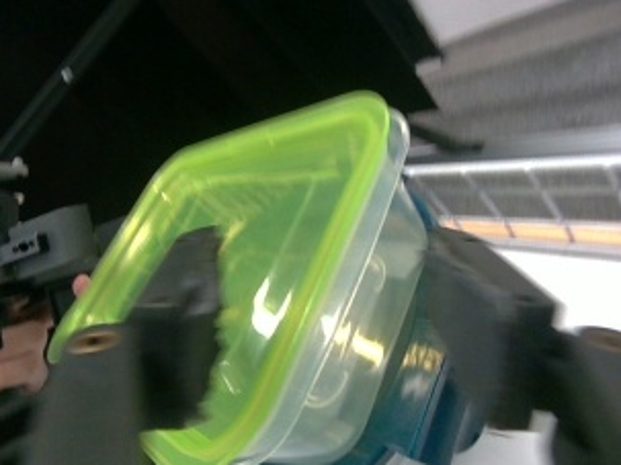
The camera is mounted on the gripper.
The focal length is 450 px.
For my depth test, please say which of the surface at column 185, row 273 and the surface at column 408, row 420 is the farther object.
The surface at column 408, row 420
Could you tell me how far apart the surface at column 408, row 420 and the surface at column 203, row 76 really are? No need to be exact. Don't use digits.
One thousand three hundred twenty millimetres
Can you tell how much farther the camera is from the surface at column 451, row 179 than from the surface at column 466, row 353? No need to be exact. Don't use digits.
One hundred four millimetres
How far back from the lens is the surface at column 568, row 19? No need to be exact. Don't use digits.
One thousand four hundred seventy-three millimetres
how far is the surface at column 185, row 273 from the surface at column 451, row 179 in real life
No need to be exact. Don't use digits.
One hundred thirty-nine millimetres
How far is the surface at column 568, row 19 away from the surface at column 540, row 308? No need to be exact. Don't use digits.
One thousand seven hundred fifty-two millimetres
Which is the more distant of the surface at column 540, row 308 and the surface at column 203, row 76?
The surface at column 203, row 76
